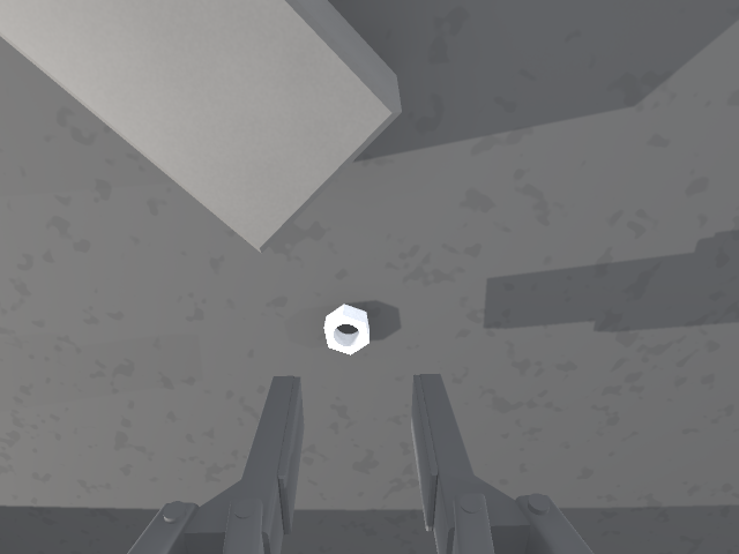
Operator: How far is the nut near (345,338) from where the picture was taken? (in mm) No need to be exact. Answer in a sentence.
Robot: The z-distance from the camera to the nut near (345,338) is 200 mm.
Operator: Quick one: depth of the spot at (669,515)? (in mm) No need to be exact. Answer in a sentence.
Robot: Relative to the camera, the spot at (669,515) sits at a depth of 247 mm.
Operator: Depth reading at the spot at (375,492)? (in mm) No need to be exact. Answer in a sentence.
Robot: The spot at (375,492) is at a depth of 246 mm.
